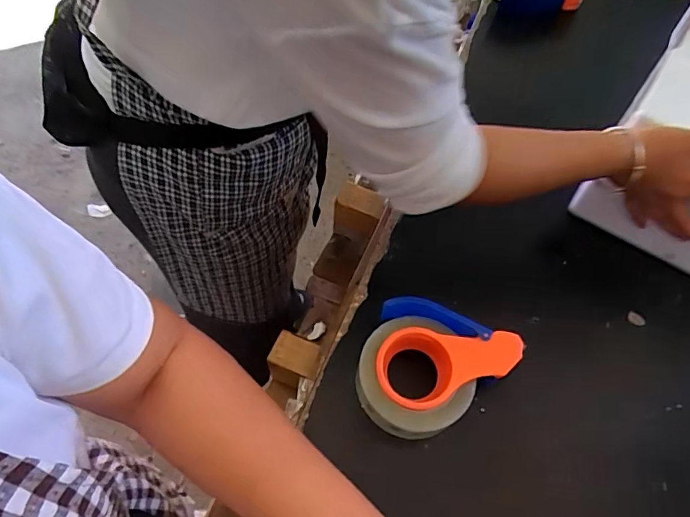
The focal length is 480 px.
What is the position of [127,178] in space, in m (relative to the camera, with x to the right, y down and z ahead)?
(-0.250, -0.092, 0.553)

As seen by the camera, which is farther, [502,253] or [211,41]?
[502,253]

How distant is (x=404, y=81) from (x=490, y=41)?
0.684 metres

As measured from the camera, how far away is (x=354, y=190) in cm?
70.8

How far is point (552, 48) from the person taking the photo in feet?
3.103

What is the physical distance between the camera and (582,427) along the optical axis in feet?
1.665

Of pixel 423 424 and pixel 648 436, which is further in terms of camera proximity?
pixel 648 436

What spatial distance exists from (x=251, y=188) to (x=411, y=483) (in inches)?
14.75

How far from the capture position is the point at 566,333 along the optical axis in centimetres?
55.6

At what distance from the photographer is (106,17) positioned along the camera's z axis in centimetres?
43.3

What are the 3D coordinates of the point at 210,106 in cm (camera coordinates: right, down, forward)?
(-12.9, -14.5, 45.9)

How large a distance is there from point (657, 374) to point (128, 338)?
542 mm

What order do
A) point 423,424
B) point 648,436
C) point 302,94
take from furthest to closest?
point 648,436 > point 423,424 > point 302,94

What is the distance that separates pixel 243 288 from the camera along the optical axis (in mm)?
739

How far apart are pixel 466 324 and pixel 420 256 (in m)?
0.131

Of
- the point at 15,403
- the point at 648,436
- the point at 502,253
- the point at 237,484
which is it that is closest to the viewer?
the point at 15,403

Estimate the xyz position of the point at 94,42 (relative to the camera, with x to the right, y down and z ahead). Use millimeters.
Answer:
(-214, -185, 412)

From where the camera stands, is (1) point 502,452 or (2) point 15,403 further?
(1) point 502,452

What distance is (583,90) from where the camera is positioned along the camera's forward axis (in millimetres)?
1058

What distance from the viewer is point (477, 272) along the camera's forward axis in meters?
0.588

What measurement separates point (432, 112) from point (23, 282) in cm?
28.7

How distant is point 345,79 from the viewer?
13.28 inches

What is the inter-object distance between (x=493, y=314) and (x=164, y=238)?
16.84 inches
